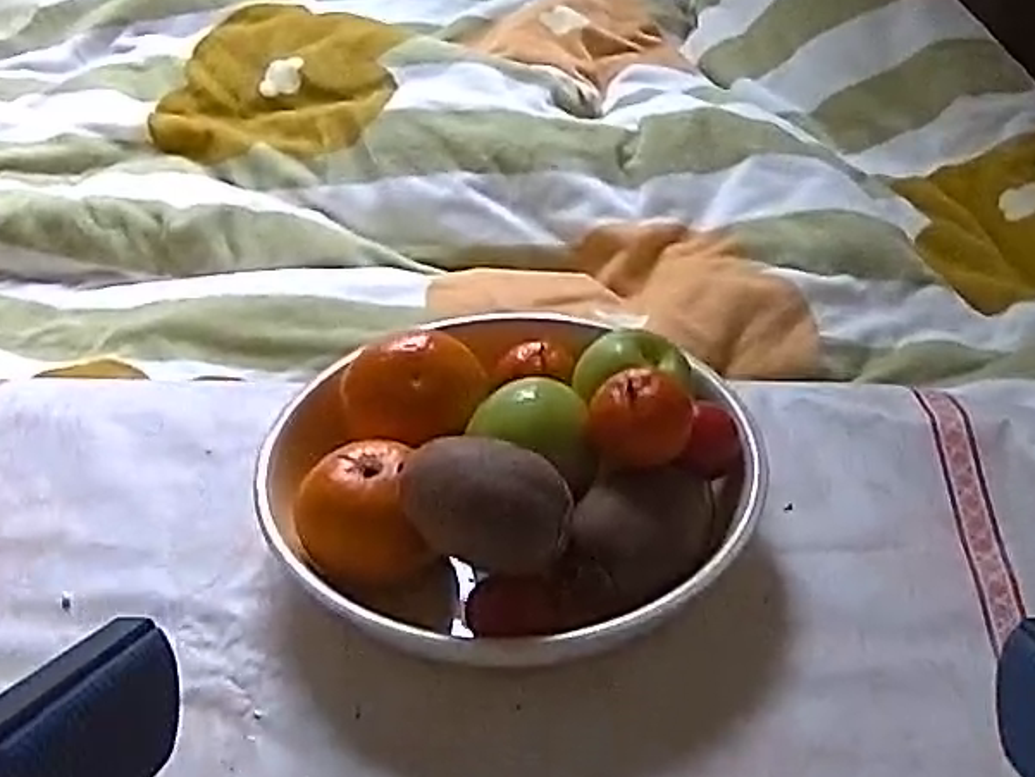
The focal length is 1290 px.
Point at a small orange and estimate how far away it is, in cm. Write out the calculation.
Location: (352, 522)
Edge pixels: (340, 446), (376, 586)
Size in pixels = sqrt((376 - 340)^2 + (586 - 446)^2) = 145 px
Actual size ≈ 5.5 cm
Depth = focal length * actual size / size in pixels = 1290 * 5.5 / 145 = 48.9 cm
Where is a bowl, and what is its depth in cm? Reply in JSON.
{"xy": [419, 617], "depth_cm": 47.2}
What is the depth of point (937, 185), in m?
1.118
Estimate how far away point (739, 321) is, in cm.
93.3
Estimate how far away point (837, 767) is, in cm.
42.2
